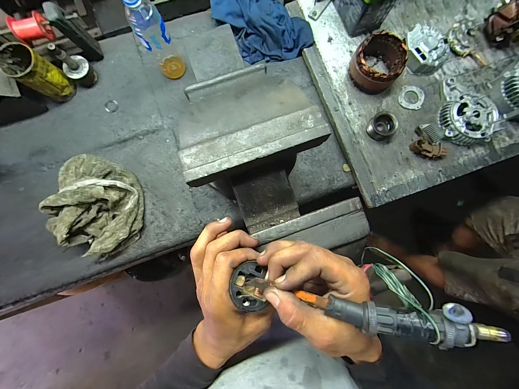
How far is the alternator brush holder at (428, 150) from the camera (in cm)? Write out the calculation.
Edge pixels: (409, 145), (446, 154)
Real size: about 9.1 cm
Size in pixels = sqrt((446 - 409)^2 + (154 - 145)^2) = 38 px
Focal length: about 220 px
Depth = focal length * real size / size in pixels = 220 * 9.1 / 38 = 52.7 cm
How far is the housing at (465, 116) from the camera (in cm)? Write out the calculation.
Edge pixels: (454, 77), (454, 144)
Real size: about 15.9 cm
Size in pixels = 144 - 77 = 67 px
Depth = focal length * real size / size in pixels = 220 * 15.9 / 67 = 52.2 cm
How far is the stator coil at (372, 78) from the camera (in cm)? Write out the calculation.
Edge pixels: (400, 36), (356, 87)
Real size: about 15.8 cm
Size in pixels = sqrt((400 - 356)^2 + (87 - 36)^2) = 67 px
Depth = focal length * real size / size in pixels = 220 * 15.8 / 67 = 51.9 cm
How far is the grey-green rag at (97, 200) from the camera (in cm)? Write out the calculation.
Edge pixels: (38, 206), (144, 206)
Real size: about 24.0 cm
Size in pixels = 144 - 38 = 106 px
Depth = focal length * real size / size in pixels = 220 * 24.0 / 106 = 49.8 cm
